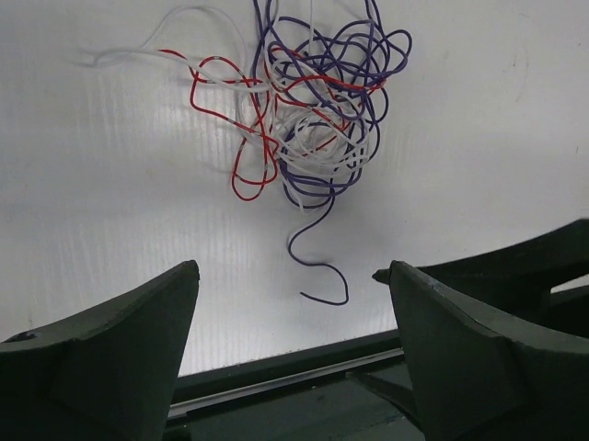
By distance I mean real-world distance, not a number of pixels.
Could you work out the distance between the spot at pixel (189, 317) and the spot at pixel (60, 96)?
12.3 centimetres.

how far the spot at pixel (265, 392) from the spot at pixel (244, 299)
8.7 centimetres.

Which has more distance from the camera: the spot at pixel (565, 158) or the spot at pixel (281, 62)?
The spot at pixel (565, 158).

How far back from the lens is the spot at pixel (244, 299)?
24.4 centimetres.

